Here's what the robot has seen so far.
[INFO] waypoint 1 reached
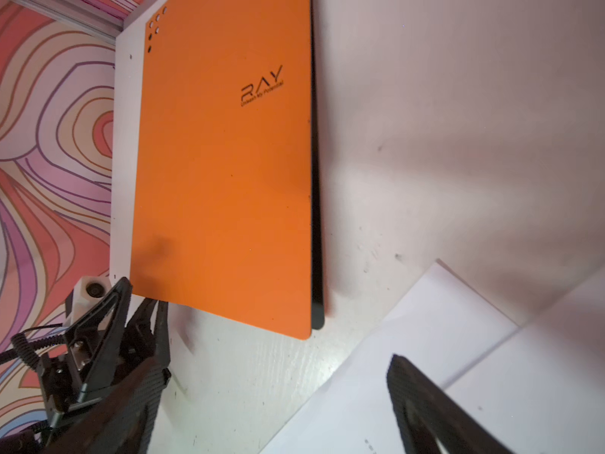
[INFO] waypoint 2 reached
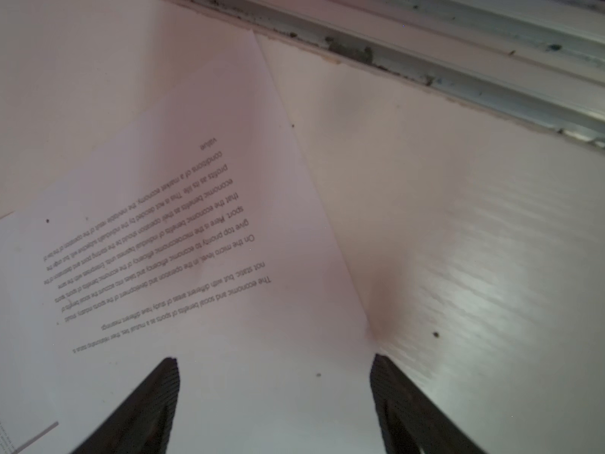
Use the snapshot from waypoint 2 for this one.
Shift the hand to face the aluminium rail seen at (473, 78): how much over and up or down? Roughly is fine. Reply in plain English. 0.08 metres right and 0.09 metres up.
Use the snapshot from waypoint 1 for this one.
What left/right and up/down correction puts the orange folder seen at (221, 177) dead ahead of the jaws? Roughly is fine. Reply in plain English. 0.04 metres left and 0.03 metres up, then it's aligned.
